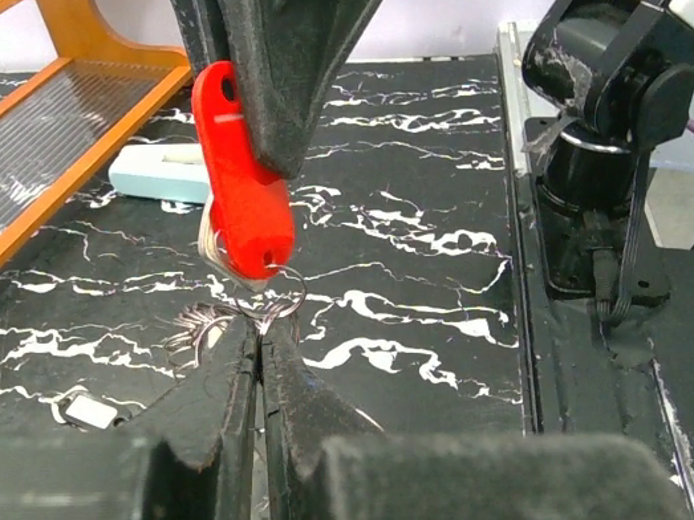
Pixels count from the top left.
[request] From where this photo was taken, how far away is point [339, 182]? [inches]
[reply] 18.9 inches
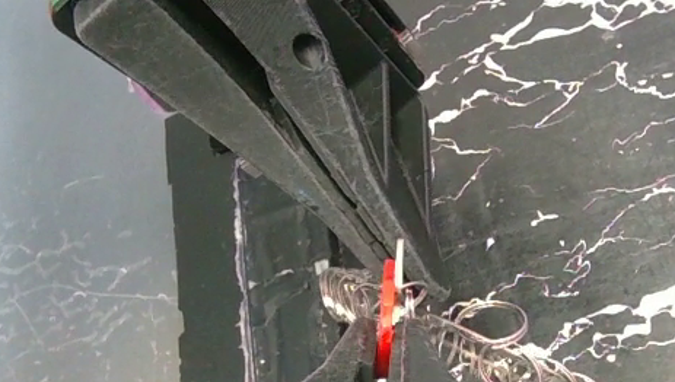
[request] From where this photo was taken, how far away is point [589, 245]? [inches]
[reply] 13.7 inches
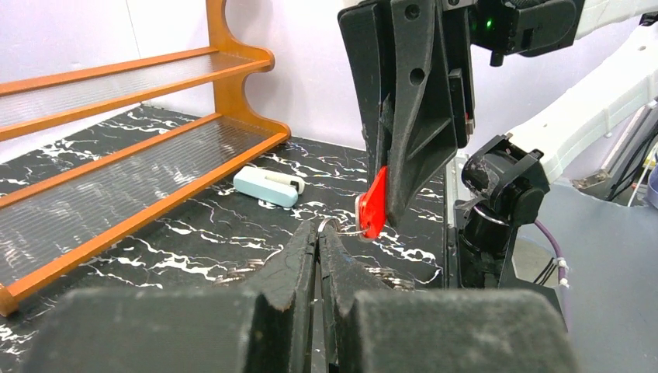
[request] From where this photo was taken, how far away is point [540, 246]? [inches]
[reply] 19.0 inches
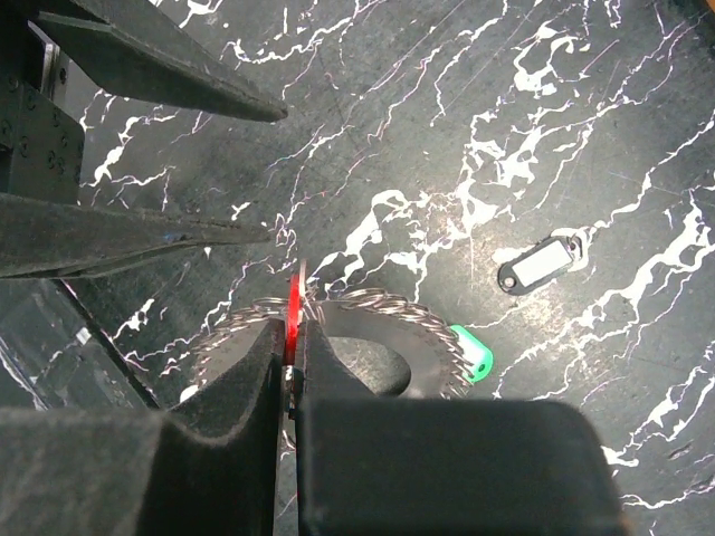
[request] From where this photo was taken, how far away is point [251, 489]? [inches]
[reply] 2.4 inches
